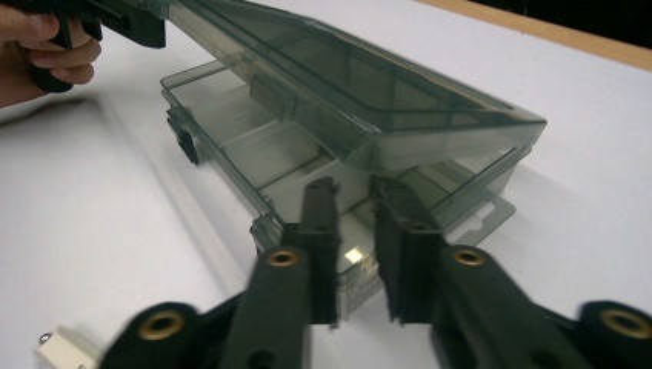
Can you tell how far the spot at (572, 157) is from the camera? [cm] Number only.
21.5

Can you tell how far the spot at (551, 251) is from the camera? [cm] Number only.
16.9

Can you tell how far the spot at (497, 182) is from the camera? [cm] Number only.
16.9

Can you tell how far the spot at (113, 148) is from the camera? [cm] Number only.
24.6

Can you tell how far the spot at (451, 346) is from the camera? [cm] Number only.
6.5

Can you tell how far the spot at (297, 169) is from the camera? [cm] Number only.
21.5

